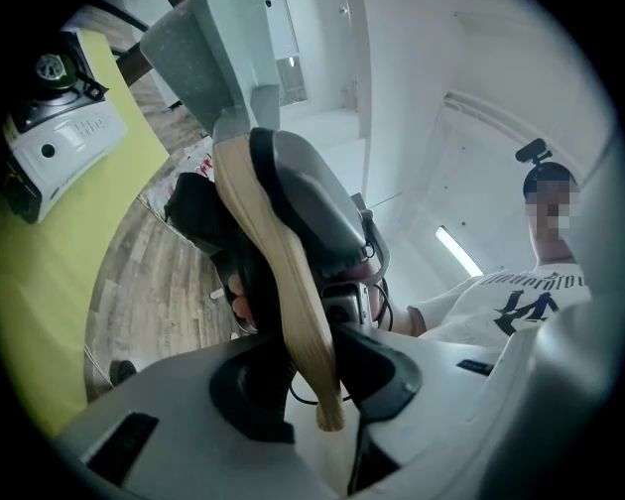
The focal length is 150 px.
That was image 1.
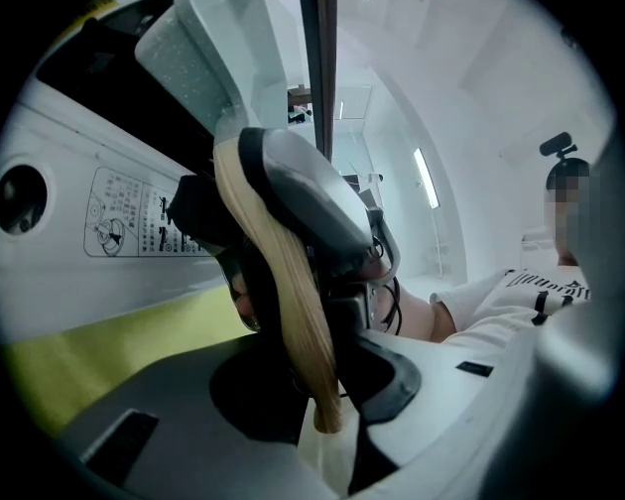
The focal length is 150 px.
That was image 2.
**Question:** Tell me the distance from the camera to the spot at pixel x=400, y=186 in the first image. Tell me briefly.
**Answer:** 2.14 metres or so.

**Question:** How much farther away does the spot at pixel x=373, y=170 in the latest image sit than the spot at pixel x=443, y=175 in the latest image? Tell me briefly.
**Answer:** Close to 2.07 metres.

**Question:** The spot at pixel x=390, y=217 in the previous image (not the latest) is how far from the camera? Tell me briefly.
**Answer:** I'd estimate 2.74 metres.

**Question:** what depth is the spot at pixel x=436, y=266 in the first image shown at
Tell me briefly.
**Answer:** 2.61 metres or so.

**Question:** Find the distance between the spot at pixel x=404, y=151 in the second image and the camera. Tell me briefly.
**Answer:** Approximately 2.75 metres.

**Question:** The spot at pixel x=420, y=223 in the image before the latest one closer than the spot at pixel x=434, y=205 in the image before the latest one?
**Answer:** No

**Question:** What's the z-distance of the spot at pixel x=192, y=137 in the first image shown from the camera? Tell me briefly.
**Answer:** It's 2.05 metres away.

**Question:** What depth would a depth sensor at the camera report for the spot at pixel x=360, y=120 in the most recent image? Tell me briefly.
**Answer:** Around 3.05 metres.

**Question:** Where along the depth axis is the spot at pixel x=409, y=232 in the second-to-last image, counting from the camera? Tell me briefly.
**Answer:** That's 2.98 metres.

